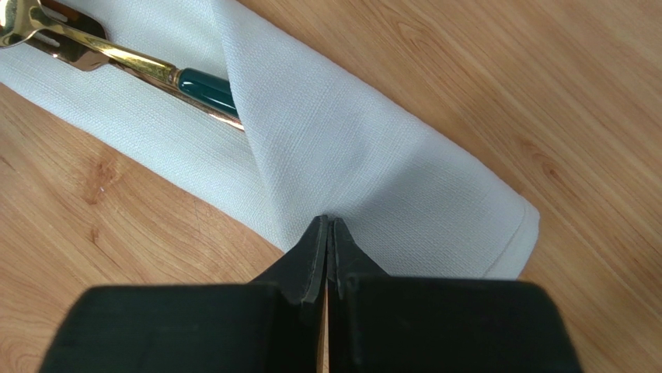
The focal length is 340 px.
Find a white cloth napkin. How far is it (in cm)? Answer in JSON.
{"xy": [336, 155], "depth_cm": 13.8}
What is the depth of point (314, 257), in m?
0.097
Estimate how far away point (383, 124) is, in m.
0.135
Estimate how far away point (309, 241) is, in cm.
11.1
